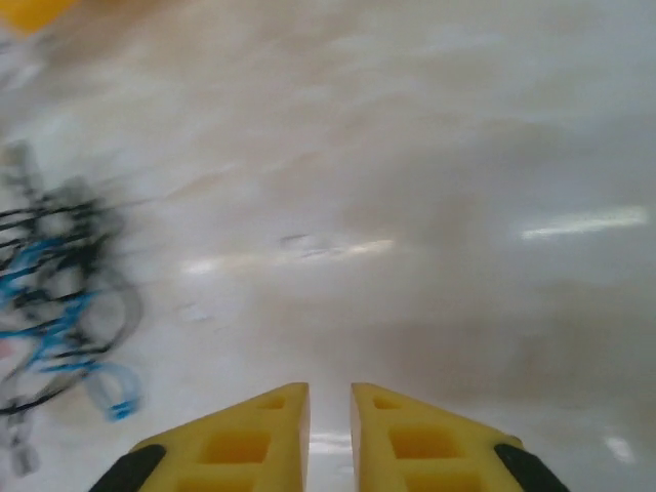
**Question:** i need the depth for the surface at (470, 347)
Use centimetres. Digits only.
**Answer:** 12.1

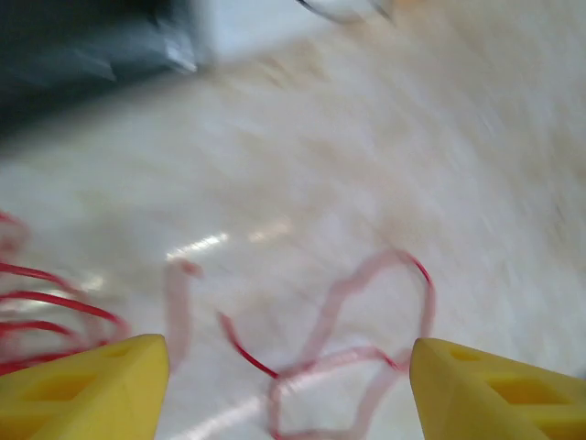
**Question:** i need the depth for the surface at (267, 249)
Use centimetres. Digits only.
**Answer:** 19.5

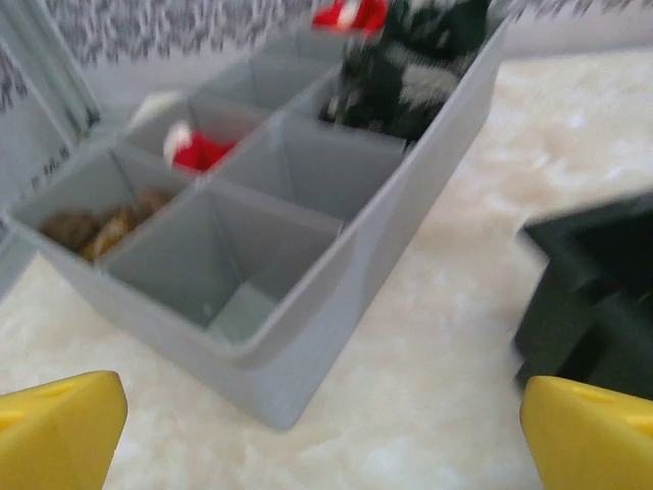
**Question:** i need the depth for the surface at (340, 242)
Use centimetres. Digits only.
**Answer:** 14.9

